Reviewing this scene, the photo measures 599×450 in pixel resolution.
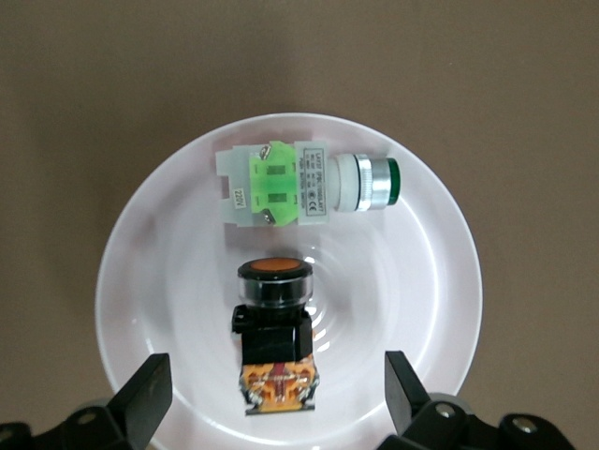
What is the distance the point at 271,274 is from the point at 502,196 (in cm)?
13.4

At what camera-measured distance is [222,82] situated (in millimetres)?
177

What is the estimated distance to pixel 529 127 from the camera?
0.643ft

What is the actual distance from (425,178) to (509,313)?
9.6cm

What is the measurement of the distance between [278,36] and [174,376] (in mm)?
177

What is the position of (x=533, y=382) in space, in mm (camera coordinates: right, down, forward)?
(133, 90, 207)

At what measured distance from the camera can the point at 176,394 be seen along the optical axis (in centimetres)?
18.1

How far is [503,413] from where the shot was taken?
0.206 metres

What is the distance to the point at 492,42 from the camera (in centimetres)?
19.1

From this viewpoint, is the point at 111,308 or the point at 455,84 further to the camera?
the point at 455,84

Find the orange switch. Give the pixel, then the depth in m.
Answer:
(273, 338), 0.159 m

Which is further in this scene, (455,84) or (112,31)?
(455,84)

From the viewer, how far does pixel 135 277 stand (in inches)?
6.76

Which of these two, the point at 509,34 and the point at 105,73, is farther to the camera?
the point at 509,34

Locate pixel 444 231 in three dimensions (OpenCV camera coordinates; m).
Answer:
(0.072, 0.002, 0.184)

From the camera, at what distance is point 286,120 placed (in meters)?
0.166

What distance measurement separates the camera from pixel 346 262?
185 mm

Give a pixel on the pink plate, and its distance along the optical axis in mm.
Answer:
(151,272), 174 mm

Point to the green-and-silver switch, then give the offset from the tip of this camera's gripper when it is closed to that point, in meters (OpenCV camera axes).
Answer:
[299,184], offset (0.010, -0.078, -0.008)

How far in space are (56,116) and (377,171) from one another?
0.152 m
